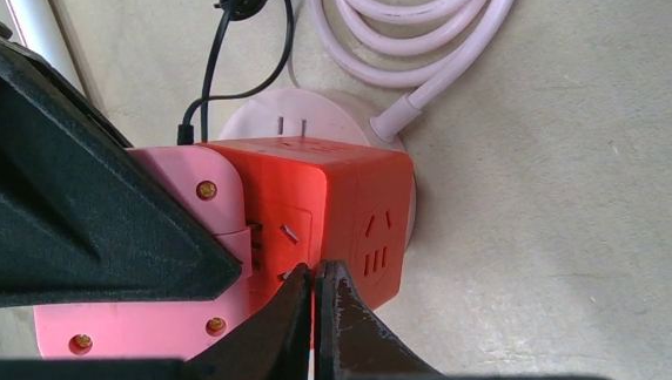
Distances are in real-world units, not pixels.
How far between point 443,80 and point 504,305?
0.097 m

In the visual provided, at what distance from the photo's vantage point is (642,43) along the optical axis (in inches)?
6.72

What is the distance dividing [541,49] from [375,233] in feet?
0.315

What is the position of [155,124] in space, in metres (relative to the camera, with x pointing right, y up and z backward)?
(-0.112, 0.041, -0.318)

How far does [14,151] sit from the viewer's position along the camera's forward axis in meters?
0.118

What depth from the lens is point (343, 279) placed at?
0.129 meters

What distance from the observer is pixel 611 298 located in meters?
0.185

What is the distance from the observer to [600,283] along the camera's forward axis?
187mm

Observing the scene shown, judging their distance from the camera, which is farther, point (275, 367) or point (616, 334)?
point (616, 334)

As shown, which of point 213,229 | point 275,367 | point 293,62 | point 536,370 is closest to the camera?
point 275,367

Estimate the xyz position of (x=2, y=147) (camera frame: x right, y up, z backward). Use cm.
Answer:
(-7.7, 1.0, -11.7)

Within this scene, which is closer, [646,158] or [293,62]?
[646,158]

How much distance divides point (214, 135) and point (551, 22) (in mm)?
185

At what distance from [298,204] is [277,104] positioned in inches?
3.52

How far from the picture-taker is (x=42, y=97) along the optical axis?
0.112 meters

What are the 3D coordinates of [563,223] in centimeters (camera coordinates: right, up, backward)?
(8.8, -1.3, -19.2)

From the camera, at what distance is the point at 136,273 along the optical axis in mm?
133

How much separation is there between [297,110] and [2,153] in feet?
0.389

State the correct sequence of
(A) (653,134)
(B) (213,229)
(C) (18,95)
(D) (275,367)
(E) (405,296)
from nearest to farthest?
(D) (275,367)
(C) (18,95)
(B) (213,229)
(A) (653,134)
(E) (405,296)

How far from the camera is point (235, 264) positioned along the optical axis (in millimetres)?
140

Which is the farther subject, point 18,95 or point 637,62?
point 637,62

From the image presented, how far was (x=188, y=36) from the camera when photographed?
0.293 m

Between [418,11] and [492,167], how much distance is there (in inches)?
2.79
